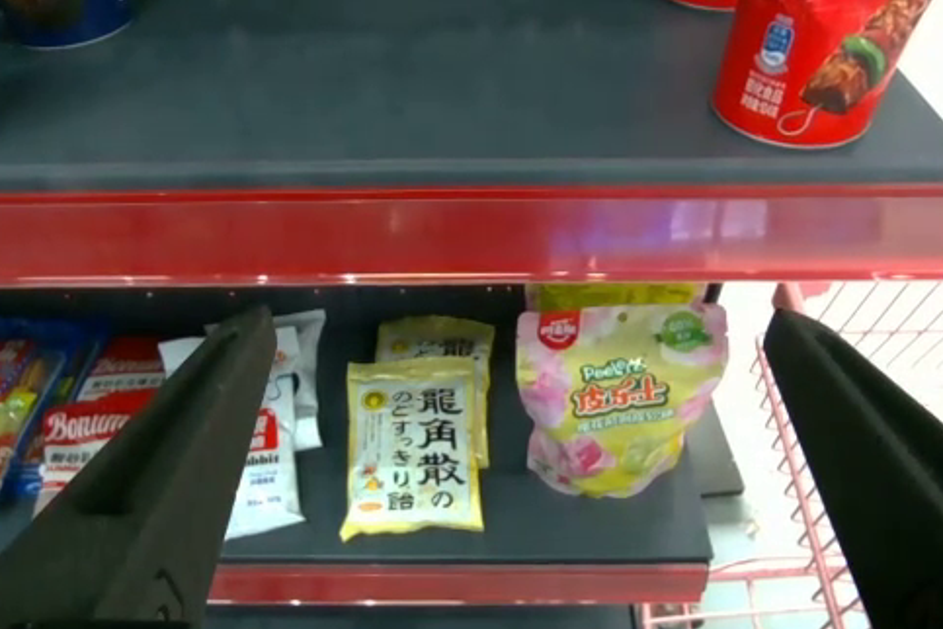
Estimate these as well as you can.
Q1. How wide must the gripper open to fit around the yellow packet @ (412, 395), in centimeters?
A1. 12.4 centimeters.

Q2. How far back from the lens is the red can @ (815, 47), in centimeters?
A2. 24.8 centimeters.

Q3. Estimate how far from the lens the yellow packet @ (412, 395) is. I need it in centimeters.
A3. 67.0 centimeters.

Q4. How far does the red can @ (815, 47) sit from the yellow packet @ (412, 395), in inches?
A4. 19.5 inches.

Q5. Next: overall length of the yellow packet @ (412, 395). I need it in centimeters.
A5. 17.7 centimeters.

